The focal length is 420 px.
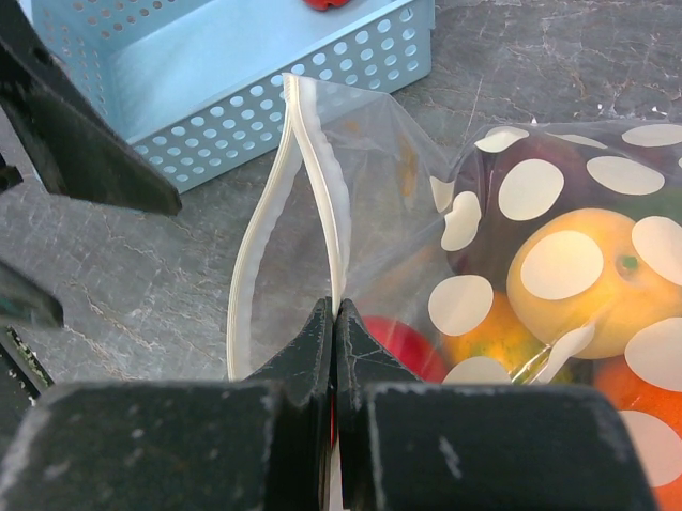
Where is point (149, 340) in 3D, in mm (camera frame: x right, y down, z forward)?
(-146, 65, 316)

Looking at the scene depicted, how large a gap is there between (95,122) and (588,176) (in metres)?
0.213

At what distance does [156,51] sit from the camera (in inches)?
15.79

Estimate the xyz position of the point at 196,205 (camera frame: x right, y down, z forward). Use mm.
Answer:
(-118, -41, 340)

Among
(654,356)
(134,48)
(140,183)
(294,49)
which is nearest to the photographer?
(654,356)

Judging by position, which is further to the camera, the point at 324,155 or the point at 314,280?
the point at 314,280

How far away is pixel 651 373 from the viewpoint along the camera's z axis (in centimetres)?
14.8

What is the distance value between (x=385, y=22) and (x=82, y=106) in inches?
6.82

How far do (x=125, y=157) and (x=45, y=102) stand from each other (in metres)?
0.038

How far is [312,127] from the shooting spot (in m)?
0.166

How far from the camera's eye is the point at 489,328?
0.177m

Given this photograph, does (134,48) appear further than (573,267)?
Yes

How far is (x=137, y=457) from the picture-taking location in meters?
0.031

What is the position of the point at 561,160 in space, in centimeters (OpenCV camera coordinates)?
(10.2, -4.4, 19.2)

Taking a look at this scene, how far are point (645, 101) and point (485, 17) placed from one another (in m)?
0.130

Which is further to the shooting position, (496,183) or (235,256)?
(235,256)

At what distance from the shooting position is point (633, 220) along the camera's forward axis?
0.164 m

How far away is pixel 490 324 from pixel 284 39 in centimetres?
31.0

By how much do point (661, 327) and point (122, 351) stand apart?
33.4 cm

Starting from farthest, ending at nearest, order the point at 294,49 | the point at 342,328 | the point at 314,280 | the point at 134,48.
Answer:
the point at 134,48
the point at 294,49
the point at 314,280
the point at 342,328

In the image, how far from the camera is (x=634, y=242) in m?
0.159

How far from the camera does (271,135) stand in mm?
312

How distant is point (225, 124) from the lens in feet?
0.924
